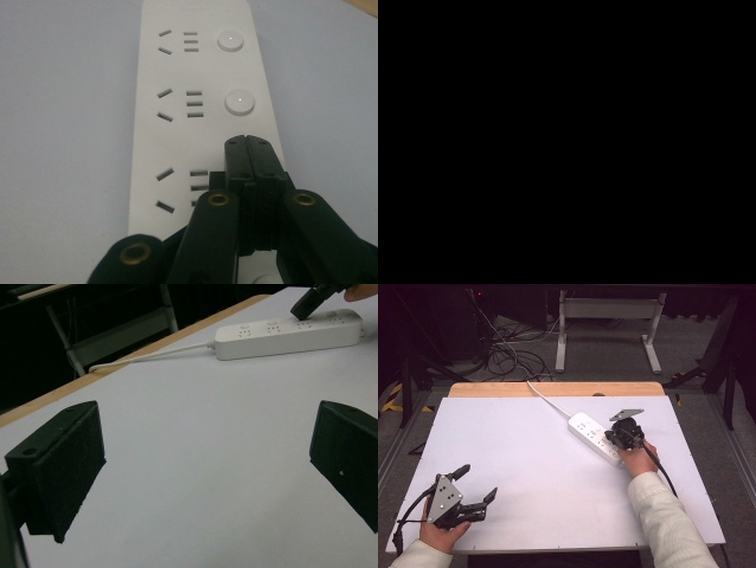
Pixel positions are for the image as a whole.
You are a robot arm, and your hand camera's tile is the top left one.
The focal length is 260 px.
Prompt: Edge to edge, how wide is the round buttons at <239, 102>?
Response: I'd estimate 1.4 cm.

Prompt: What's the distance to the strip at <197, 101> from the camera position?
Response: That's 12.5 cm.

